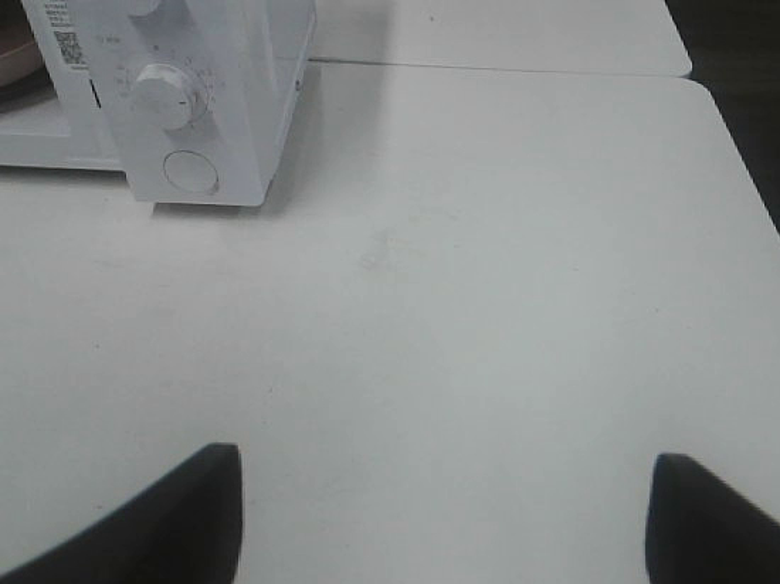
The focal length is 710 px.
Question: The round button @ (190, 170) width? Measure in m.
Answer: About 0.037 m.

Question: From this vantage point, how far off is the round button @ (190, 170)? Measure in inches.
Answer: About 19.6 in.

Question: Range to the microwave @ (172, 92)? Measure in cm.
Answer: About 43.6 cm.

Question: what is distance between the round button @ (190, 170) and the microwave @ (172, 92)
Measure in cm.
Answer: About 7.1 cm.

